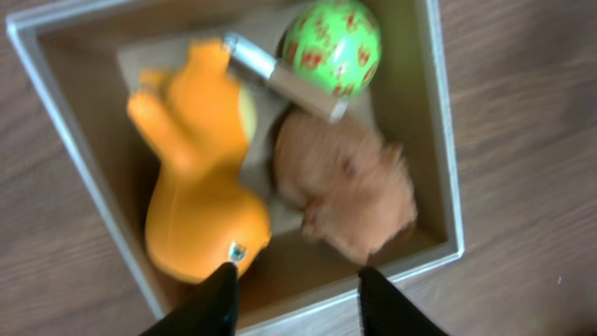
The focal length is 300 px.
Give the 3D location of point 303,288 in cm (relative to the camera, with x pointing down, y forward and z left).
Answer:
(8.0, 20.2, -0.3)

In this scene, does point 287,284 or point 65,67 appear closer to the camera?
point 65,67

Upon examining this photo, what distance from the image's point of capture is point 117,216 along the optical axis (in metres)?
0.15

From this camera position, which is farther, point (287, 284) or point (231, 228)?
point (287, 284)

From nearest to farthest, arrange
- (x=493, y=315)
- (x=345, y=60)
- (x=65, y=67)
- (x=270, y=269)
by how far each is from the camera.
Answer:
(x=65, y=67), (x=345, y=60), (x=270, y=269), (x=493, y=315)

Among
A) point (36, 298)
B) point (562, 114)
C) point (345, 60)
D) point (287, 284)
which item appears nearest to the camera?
point (345, 60)

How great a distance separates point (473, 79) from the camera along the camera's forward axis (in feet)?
0.89

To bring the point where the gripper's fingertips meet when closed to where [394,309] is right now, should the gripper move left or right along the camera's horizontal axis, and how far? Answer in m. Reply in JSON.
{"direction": "right", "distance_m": 0.021}

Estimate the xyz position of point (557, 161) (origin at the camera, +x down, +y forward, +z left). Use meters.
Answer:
(-0.008, 0.312, -0.268)

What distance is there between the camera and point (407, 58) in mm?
180

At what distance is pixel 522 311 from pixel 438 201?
291 mm

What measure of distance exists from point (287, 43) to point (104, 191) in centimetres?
13.6

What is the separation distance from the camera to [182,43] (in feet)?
0.72

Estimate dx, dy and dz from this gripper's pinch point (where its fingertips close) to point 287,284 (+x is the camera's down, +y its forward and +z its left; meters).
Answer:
(0.046, 0.114, 0.007)

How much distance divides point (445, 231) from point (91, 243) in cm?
27.5

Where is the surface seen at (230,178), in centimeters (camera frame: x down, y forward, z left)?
(0.6, 18.1, 4.1)

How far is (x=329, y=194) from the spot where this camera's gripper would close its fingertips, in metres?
0.08

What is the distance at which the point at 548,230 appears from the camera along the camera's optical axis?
0.34m

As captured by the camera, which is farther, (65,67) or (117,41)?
(117,41)

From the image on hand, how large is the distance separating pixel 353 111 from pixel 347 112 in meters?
0.07

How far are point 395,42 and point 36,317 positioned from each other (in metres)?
0.36

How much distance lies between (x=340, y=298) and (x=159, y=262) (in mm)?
111

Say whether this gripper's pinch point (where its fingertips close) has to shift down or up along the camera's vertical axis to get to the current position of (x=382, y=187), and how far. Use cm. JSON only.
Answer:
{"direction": "up", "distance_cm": 2.4}

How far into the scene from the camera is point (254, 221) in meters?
0.17

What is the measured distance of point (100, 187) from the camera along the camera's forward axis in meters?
0.15

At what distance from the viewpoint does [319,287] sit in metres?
0.20

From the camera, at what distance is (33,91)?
21.4cm
